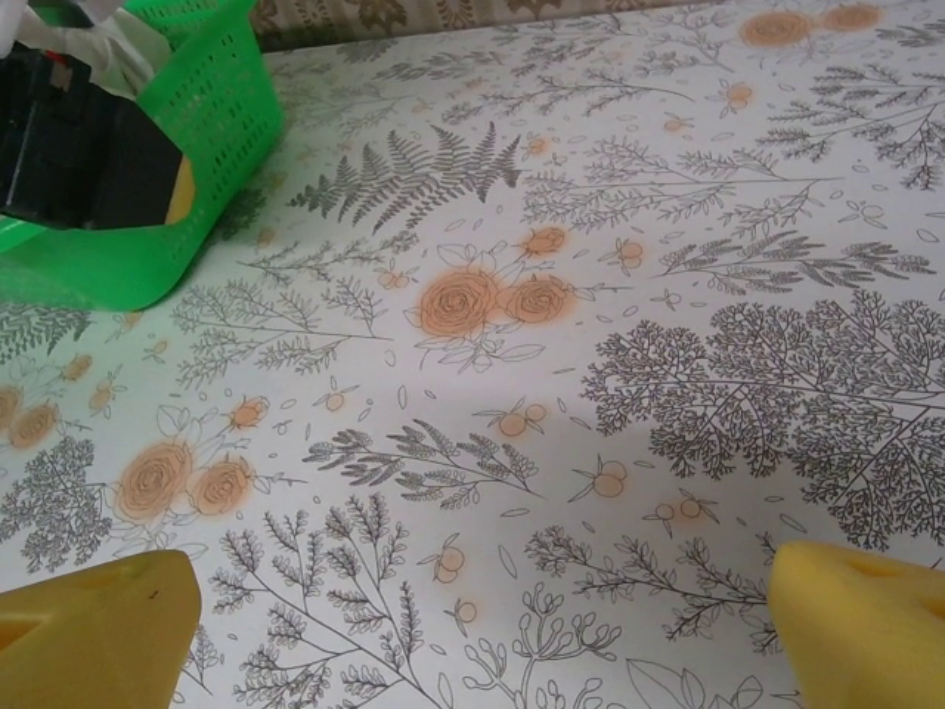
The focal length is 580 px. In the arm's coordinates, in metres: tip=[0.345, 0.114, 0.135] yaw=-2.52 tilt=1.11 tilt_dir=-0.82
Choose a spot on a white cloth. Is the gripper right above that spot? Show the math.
White cloth: at (123, 50)
Where the gripper would land: (578, 680)
Error right in the image: about -0.246 m
Error up in the image: about 0.371 m
Image right, in the arm's axes = (cos(yaw), sin(yaw)) = (cos(-2.52), sin(-2.52)) = (-0.813, -0.582)
Image up, in the arm's axes = (-sin(yaw), cos(yaw)) = (0.582, -0.813)
Move = error right * image right + error up * image up = -0.246 * (-0.813, -0.582) + 0.371 * (0.582, -0.813) = (0.416, -0.158) m
Goal = tip + move = (0.345, 0.114) + (0.416, -0.158) = (0.761, -0.044) m
Length of the move = sqrt(0.416^2 + (-0.158)^2) = 0.445 m
Lined up (within 0.02 m)? 0.445 >= 0.02, so no
